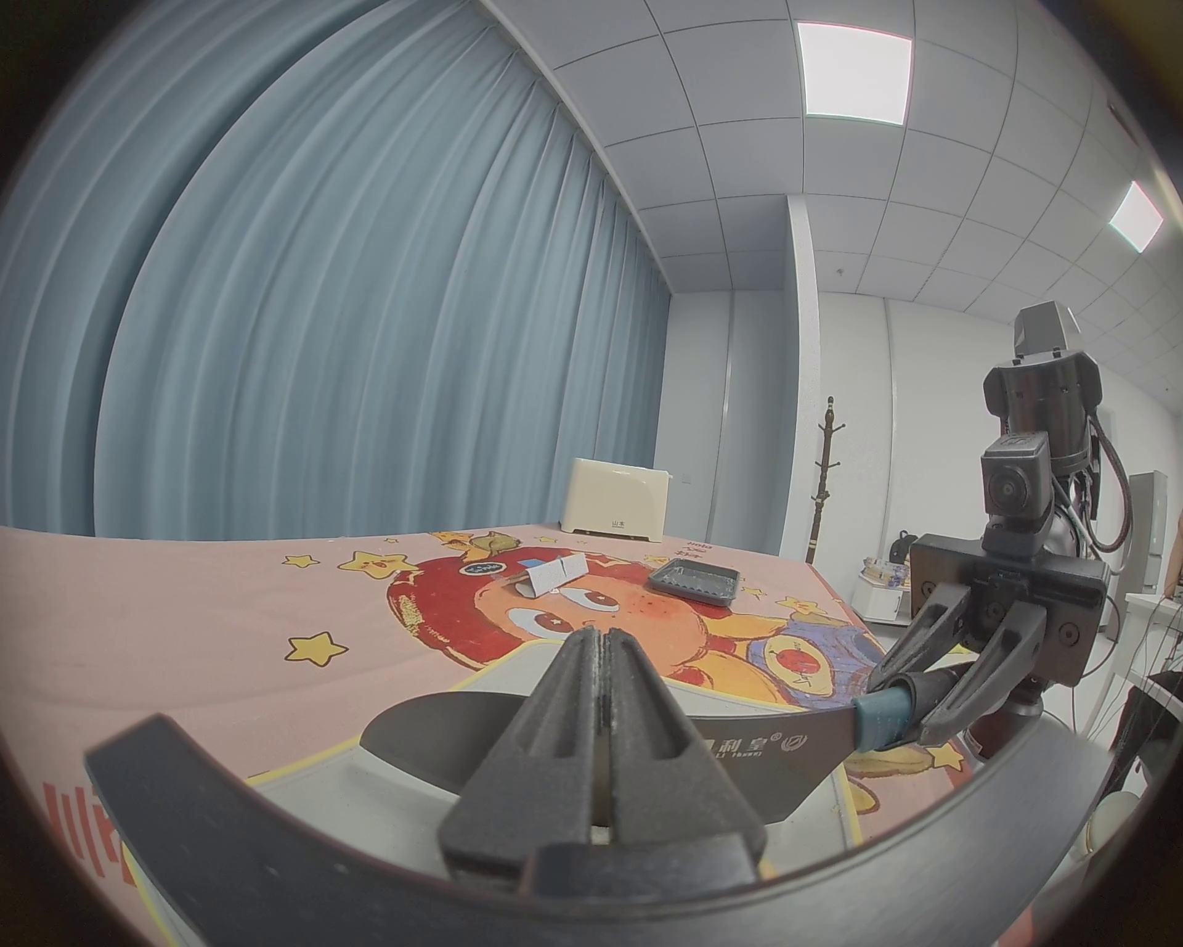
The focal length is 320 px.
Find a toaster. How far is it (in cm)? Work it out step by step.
Position in the image: (610, 498)
Endpoints: (567, 494), (666, 506)
Span in pixels = √((666 − 567)² + (506 − 494)²) = 100 px
Actual span ≈ 21.9 cm
Depth = focal length × actual span ÷ span in pixels = 320 × 21.9 ÷ 100 = 70.1 cm
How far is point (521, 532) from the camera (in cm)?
58.7
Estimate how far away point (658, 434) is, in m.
2.99
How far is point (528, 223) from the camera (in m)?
1.15
